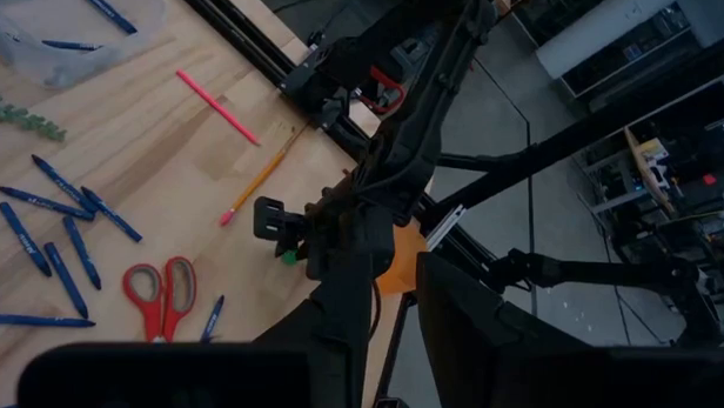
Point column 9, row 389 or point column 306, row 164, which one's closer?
point column 9, row 389
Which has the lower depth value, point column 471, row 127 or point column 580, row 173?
point column 471, row 127
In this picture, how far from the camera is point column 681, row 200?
roughly 4.57 m
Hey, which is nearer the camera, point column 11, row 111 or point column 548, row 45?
point column 11, row 111
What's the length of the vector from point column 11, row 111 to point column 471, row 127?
roughly 3.67 m
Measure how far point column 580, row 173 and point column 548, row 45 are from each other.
roughly 2.03 m
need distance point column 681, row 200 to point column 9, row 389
roughly 5.96 m
